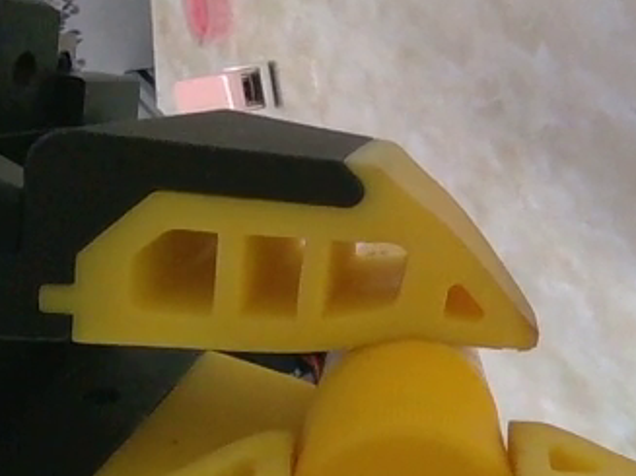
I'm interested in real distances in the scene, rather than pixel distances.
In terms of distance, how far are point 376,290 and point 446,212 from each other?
1.5 cm

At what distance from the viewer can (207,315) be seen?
96mm

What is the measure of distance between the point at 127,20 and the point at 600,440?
530 millimetres

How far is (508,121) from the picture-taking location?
0.904 ft

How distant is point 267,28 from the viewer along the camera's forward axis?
423 millimetres

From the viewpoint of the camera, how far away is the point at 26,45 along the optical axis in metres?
0.119

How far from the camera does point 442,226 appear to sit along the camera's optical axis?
9.9 cm

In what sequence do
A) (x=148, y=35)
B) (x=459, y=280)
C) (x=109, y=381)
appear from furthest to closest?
(x=148, y=35) → (x=109, y=381) → (x=459, y=280)

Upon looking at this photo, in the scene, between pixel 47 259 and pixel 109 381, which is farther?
pixel 109 381

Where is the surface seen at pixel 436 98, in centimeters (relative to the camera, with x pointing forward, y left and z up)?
(30.9, -4.9, 5.7)

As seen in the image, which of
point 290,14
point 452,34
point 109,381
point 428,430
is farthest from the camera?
point 290,14

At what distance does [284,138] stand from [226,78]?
32.4 centimetres

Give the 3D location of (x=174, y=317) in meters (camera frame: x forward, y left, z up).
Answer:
(0.095, 0.017, -0.010)

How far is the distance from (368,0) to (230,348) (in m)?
0.265

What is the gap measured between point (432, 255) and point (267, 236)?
2.2cm

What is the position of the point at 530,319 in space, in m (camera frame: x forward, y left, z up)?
(0.107, -0.030, -0.012)

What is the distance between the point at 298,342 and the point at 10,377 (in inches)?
1.97

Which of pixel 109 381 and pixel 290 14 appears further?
pixel 290 14

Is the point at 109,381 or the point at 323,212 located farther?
the point at 109,381

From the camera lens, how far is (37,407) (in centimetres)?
12.5

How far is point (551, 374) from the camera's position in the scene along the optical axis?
0.955ft

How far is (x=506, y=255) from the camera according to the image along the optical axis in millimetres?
296

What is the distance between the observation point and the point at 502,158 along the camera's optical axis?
0.929 feet
